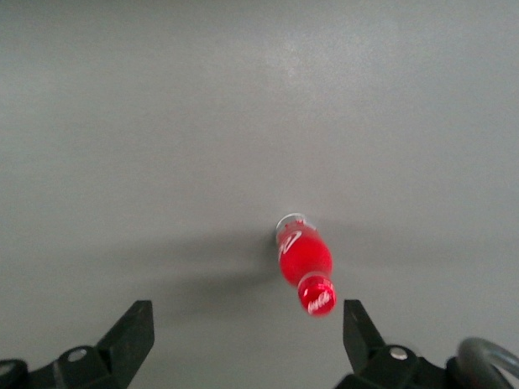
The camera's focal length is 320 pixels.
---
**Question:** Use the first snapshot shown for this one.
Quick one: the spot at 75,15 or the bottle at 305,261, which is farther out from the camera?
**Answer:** the spot at 75,15

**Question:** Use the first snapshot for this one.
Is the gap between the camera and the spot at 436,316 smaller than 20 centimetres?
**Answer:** no

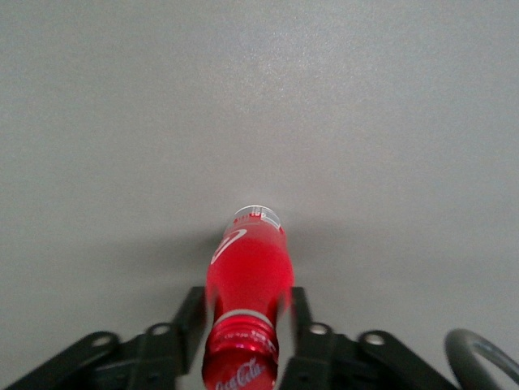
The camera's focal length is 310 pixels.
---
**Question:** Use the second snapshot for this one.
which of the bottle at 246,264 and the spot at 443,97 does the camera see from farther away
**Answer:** the spot at 443,97

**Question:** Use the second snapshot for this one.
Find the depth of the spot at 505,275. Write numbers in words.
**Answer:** twenty-nine centimetres

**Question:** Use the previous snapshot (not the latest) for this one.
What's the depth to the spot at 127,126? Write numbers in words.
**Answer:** thirty-nine centimetres

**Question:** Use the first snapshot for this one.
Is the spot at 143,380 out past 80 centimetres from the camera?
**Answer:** no

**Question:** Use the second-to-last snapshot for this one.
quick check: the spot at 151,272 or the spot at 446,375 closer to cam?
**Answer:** the spot at 446,375

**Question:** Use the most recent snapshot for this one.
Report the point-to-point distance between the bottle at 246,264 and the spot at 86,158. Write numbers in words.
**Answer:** twenty centimetres

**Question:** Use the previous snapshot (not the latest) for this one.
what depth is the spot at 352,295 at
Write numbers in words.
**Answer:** forty-three centimetres

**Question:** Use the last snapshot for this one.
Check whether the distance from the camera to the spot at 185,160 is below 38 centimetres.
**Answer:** yes

